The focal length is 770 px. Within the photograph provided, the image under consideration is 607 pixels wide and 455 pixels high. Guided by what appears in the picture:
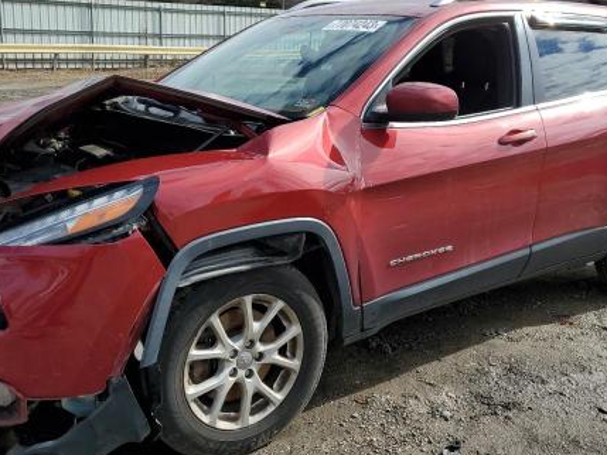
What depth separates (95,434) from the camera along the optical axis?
2.76 m

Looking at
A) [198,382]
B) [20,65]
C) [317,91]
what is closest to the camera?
[198,382]

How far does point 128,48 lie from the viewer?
23.3m

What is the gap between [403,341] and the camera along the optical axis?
4.43 m

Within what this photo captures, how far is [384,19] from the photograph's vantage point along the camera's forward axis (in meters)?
4.00

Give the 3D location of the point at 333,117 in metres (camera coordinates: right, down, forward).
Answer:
(0.13, -0.48, 3.40)

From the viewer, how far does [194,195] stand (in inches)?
113

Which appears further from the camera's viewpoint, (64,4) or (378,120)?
(64,4)

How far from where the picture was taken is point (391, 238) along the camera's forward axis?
3.51 meters

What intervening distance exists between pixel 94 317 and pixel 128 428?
0.45 m

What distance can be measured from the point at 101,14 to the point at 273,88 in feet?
82.2

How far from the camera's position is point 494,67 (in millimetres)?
4229

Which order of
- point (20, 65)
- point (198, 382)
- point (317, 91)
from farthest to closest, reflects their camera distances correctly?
point (20, 65) → point (317, 91) → point (198, 382)

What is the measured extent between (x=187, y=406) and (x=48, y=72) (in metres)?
21.8

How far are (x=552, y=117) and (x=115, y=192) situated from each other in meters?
2.52

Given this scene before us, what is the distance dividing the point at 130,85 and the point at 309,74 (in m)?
1.05

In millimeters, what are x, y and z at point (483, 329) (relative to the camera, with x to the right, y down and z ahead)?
(1061, 604, 4626)

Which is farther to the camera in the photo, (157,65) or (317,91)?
(157,65)

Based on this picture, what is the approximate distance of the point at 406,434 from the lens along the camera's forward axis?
348 centimetres

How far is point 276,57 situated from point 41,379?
85.7 inches

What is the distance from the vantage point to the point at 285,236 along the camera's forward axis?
3160 mm

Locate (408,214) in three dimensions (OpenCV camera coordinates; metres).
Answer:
(0.48, -0.06, 3.55)
